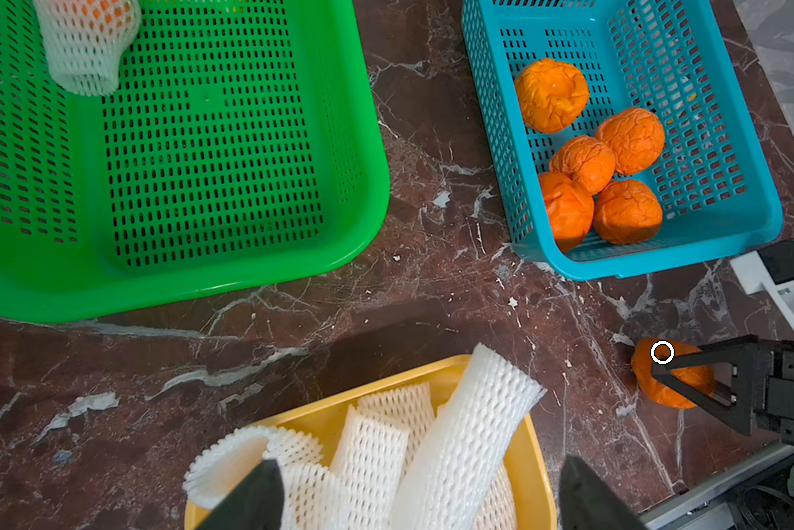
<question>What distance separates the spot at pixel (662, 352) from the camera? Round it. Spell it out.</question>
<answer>Thirty-six centimetres.</answer>
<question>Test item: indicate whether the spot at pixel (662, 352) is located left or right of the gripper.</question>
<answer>Right.</answer>
